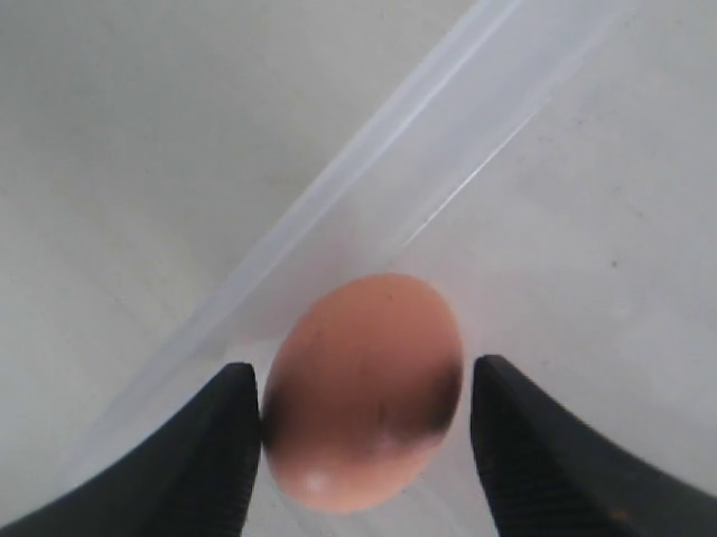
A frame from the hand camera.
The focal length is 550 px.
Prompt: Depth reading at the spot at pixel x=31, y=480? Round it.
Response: 20 centimetres

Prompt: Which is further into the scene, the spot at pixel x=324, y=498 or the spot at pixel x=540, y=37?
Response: The spot at pixel x=540, y=37

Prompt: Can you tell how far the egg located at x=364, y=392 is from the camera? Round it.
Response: 11 centimetres

